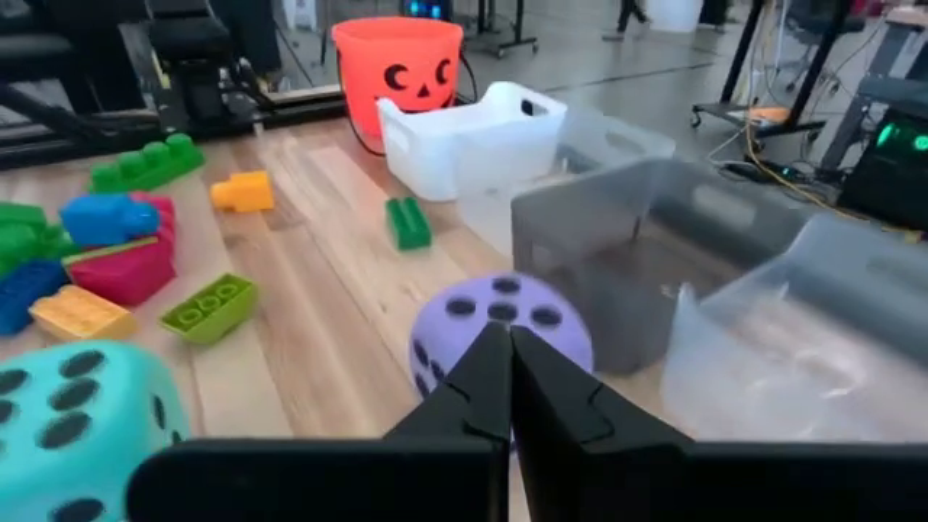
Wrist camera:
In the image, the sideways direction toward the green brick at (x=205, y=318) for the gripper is left.
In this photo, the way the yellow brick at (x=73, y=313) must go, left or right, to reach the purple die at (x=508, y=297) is right.
